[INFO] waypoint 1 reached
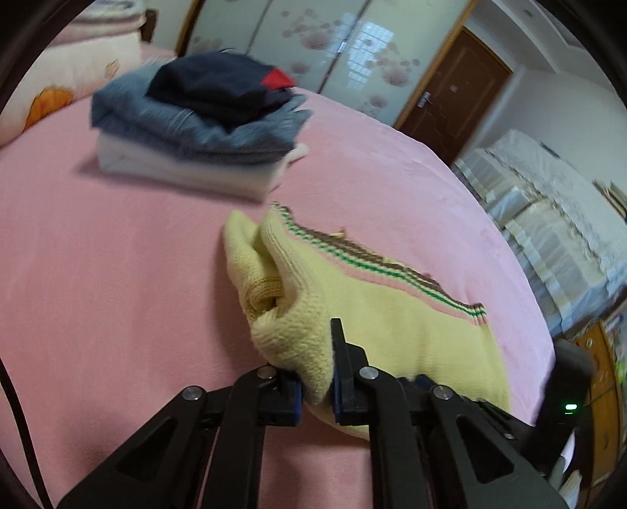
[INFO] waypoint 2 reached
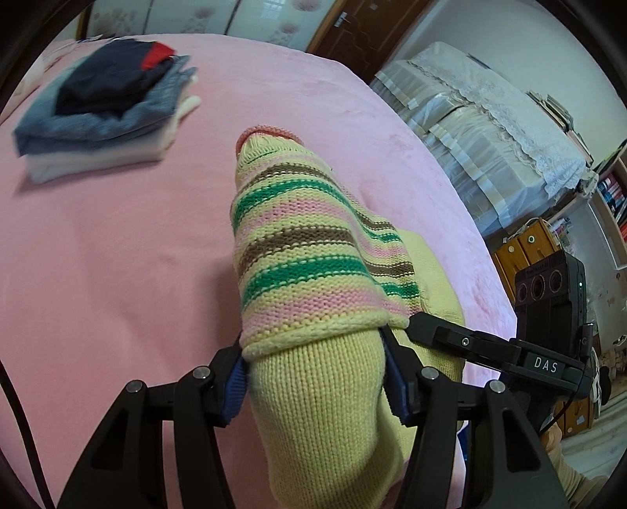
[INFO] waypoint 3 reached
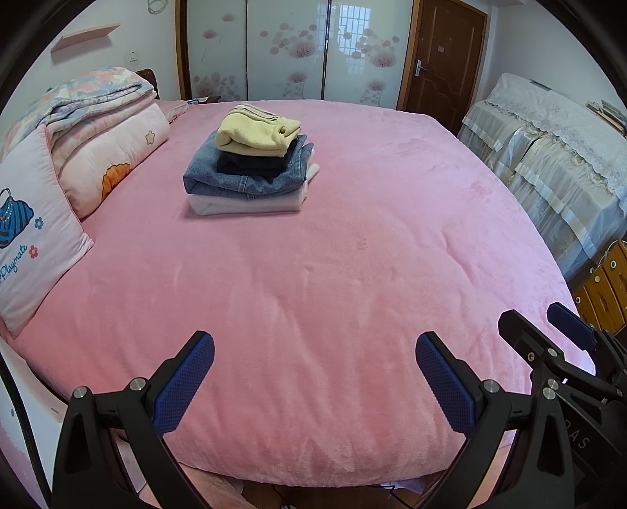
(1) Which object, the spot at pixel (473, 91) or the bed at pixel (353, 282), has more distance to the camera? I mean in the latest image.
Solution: The spot at pixel (473, 91) sits farther back.
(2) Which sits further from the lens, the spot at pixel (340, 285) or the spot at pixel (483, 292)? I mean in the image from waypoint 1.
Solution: Probably the spot at pixel (483, 292).
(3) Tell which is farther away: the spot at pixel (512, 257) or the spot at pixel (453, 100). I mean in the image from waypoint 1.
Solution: The spot at pixel (453, 100) is deeper.
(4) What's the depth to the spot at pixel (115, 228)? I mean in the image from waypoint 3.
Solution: Its depth is about 18.2 inches.
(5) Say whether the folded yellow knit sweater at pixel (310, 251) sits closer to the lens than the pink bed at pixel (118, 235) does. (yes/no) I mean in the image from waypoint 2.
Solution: Yes
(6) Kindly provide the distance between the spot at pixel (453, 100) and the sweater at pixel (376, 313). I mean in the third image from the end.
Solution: Straight line: 118.7 inches.
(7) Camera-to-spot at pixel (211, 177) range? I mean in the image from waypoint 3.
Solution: Depth: 17.3 inches.
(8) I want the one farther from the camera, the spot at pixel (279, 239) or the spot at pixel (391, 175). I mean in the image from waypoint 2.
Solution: The spot at pixel (391, 175) is further away.
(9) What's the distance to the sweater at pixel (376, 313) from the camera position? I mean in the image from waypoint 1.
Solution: 7.9 inches from the camera.
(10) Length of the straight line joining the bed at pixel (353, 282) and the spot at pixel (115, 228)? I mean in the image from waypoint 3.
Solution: Close to 23.5 inches.
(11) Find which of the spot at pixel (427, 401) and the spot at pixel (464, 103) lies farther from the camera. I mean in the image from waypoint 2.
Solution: That's the spot at pixel (464, 103).
